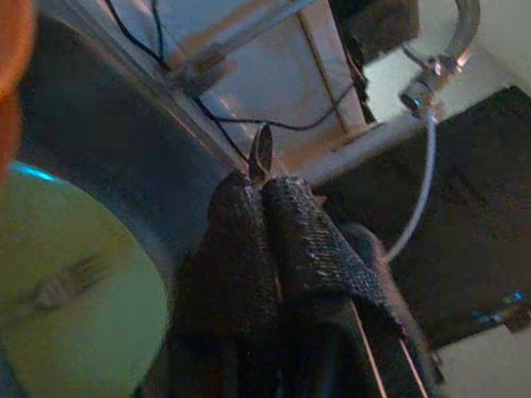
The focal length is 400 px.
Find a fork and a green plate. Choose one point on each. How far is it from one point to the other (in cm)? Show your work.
Fork: pixel (66, 285), depth ≈ 33.9 cm
Green plate: pixel (107, 324), depth ≈ 34.8 cm
Difference in the image plane ≈ 4.9 cm
Depth difference = 34.8 - 33.9 = 0.9 cm
Total distance = √(difference in the image plane² + depth difference²) = √(4.9² + 0.9²) = 5.0 cm
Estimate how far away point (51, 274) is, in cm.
33.4
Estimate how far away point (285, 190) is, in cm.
8.4
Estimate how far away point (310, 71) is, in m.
0.658
